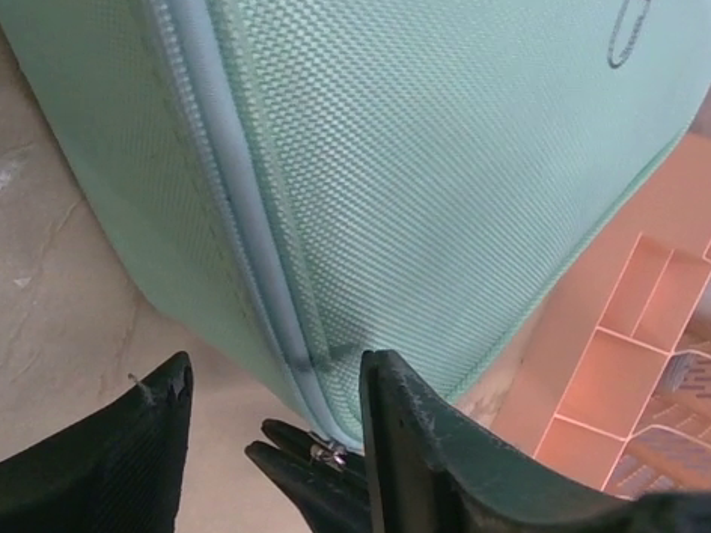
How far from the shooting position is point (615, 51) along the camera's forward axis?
20.0cm

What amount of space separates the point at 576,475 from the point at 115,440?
547 millimetres

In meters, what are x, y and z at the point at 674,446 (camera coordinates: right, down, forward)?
(0.352, 0.199, 0.735)

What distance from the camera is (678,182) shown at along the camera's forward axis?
0.49 m

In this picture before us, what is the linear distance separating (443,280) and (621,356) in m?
0.42

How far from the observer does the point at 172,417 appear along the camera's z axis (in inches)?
4.74

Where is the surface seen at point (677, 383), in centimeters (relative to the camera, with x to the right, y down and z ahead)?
(35.5, 12.9, 73.5)

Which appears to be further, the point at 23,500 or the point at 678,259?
the point at 678,259

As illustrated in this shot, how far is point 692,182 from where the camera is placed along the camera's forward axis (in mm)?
490

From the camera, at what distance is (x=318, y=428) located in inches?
6.62

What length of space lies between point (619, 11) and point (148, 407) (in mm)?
171

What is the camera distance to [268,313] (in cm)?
13.5

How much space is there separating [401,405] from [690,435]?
2.110ft

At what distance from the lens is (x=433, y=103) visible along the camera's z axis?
14.0cm

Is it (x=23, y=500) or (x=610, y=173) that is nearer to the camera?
(x=23, y=500)

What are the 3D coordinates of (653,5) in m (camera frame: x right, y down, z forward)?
(0.095, -0.083, 0.209)

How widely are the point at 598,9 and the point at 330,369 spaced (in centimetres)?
12.3

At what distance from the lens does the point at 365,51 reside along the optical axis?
0.12 m

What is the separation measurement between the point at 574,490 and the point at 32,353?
0.18 metres

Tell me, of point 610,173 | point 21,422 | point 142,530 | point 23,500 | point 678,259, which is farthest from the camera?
point 678,259

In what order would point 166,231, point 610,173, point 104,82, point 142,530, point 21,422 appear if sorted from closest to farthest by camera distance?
point 142,530 < point 104,82 < point 166,231 < point 21,422 < point 610,173

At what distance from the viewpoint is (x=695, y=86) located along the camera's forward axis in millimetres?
278
